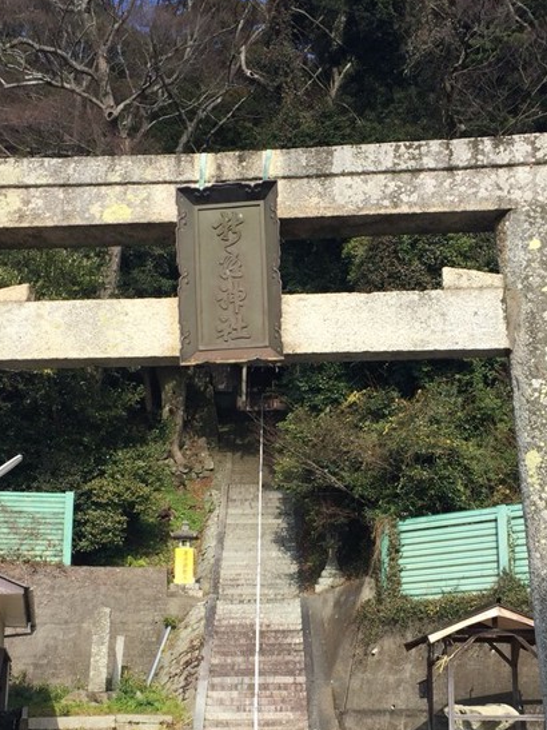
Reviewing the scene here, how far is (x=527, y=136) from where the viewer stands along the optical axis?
17.9 ft

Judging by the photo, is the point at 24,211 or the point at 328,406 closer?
the point at 24,211

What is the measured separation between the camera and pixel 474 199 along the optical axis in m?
5.37

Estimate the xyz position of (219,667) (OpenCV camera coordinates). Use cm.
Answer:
(-131, 736, 2237)

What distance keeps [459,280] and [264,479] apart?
29819 mm

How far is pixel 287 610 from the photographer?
2556 cm

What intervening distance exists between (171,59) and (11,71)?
5471mm

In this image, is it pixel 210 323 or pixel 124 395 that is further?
pixel 124 395

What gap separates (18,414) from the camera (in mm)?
28407

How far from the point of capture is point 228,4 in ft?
118

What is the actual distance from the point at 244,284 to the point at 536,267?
1616 millimetres

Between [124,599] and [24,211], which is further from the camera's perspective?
[124,599]

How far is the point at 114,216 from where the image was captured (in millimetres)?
5546

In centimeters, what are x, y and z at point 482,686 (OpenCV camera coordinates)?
(432, 665, 1900)

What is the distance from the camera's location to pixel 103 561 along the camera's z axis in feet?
92.7

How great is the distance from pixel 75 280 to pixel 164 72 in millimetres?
8946

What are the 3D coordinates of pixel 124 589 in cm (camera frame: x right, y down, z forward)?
(-404, 608, 2514)

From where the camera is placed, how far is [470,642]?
17.0 m

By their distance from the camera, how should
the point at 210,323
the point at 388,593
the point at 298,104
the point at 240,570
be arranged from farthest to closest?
the point at 298,104 > the point at 240,570 > the point at 388,593 > the point at 210,323

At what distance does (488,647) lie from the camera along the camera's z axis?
19411mm

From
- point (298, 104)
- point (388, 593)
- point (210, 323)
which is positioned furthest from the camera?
point (298, 104)

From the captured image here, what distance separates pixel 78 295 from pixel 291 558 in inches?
407

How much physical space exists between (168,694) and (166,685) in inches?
22.4
